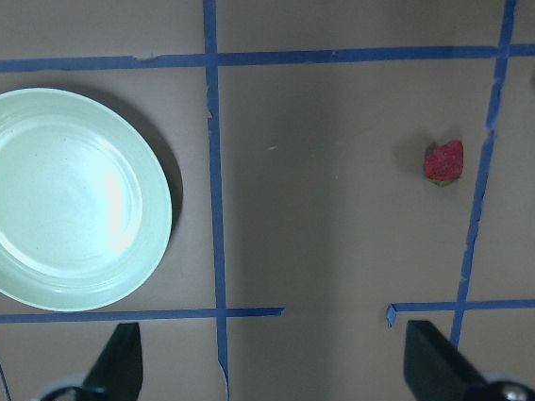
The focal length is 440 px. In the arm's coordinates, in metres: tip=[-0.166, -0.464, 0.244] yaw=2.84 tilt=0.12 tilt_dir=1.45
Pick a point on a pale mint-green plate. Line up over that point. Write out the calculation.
Pale mint-green plate: pixel (56, 208)
Going straight down, the gripper lands at: (252, 179)
Gap right in the image ≈ -0.177 m
Gap up in the image ≈ -0.021 m
Image right, in the arm's axes = (cos(yaw), sin(yaw)) = (cos(2.84), sin(2.84)) = (-0.955, 0.297)
Image up, in the arm's axes = (-sin(yaw), cos(yaw)) = (-0.297, -0.955)
Move = gap right * image right + gap up * image up = -0.177 * (-0.955, 0.297) + (-0.021) * (-0.297, -0.955) = (0.175, -0.033) m
Target = tip + move = (-0.166, -0.464) + (0.175, -0.033) = (0.009, -0.497) m
Distance to move = sqrt(0.175^2 + (-0.033)^2) = 0.178 m
Lined up to begin with (within 0.02 m)? 0.178 >= 0.02, so no
